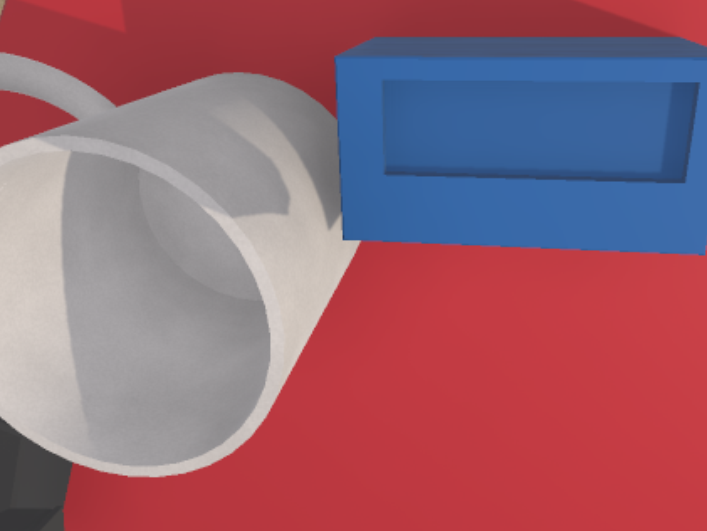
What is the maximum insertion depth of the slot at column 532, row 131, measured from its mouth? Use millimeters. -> approximately 3 mm
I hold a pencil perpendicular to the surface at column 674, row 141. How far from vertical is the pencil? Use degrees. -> approximately 0°
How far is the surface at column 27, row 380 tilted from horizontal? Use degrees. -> approximately 90°
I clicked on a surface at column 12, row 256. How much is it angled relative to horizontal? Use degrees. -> approximately 90°
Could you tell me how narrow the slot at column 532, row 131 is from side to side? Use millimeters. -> approximately 23 mm
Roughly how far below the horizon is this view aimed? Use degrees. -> approximately 64°
